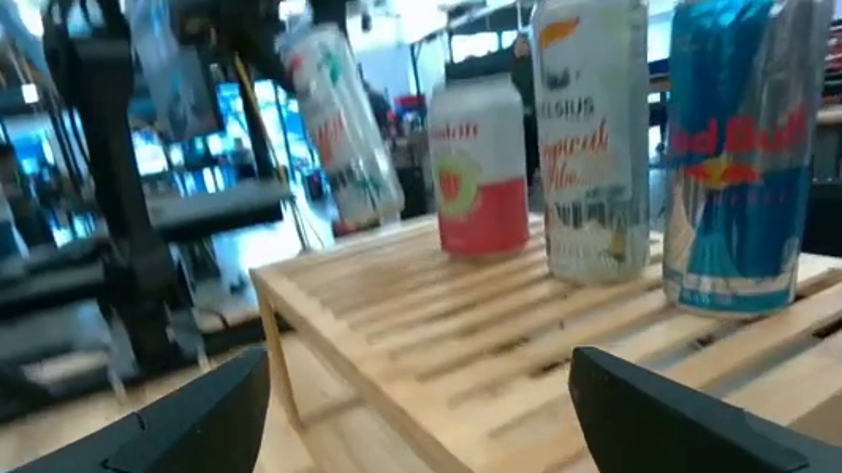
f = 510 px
How much should the end effector move right or left, up or down, and forward or back to get to the pale can at (320, 62), in mm?
Answer: 56 mm left, 74 mm up, 345 mm forward
